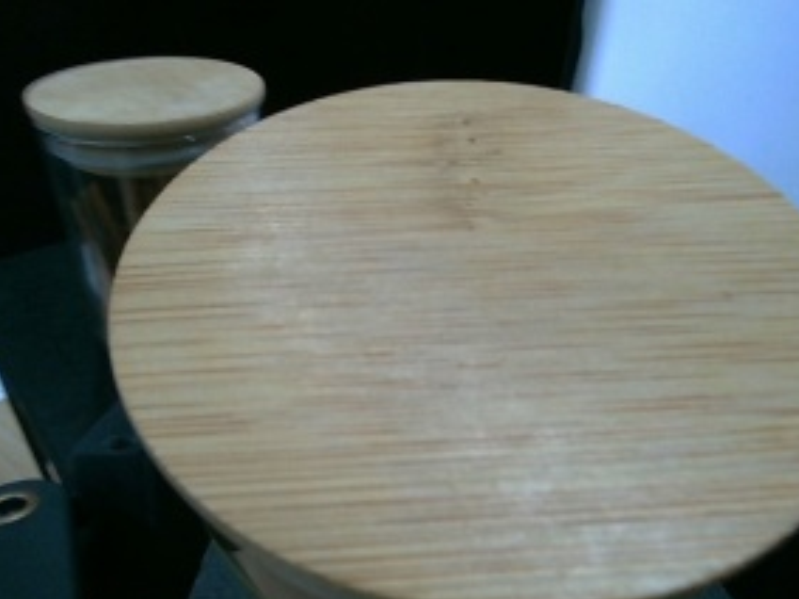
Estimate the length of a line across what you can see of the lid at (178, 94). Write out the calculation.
Physical span ≈ 6.3 cm
Edges: (30, 109), (263, 86)
Span in pixels = √((263 − 30)² + (109 − 86)²) = 234 px
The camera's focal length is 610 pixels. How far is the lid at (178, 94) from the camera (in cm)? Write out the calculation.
Distance from the camera = focal length × physical span ÷ span in pixels = 610 × 6.3 ÷ 234 = 16.4 cm
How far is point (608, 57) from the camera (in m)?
1.568
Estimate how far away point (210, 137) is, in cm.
17.0
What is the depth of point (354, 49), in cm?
144.9
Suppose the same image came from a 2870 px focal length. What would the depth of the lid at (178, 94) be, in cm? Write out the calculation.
Distance from the camera = focal length × physical span ÷ span in pixels = 2870 × 6.3 ÷ 234 = 77.3 cm
